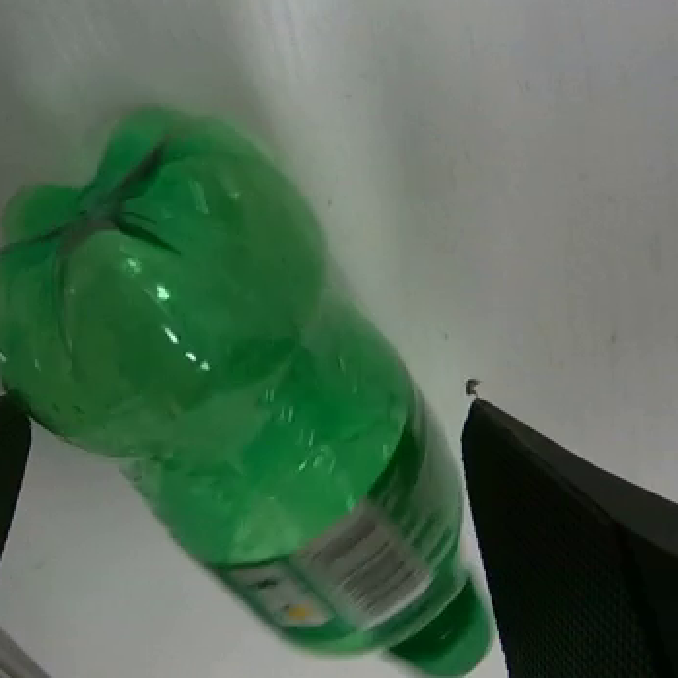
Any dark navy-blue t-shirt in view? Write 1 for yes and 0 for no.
0
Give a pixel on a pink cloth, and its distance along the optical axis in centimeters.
Not found.
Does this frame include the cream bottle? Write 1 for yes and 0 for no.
0
